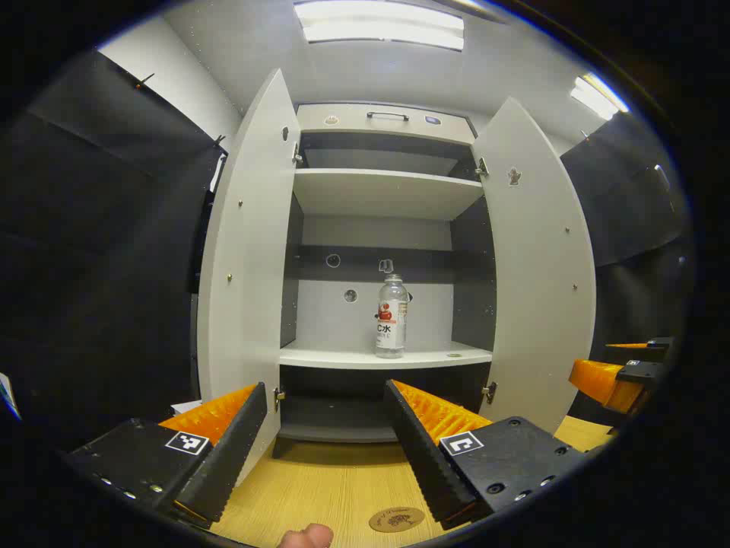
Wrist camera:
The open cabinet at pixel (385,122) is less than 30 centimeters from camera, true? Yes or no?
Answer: No
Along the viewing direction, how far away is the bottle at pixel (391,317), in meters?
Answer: 0.478 meters
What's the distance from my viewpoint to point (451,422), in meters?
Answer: 0.090 meters
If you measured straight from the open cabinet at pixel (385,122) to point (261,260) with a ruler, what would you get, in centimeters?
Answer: 51.9 centimeters
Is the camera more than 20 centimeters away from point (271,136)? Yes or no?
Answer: Yes
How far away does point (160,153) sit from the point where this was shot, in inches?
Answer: 21.7 inches
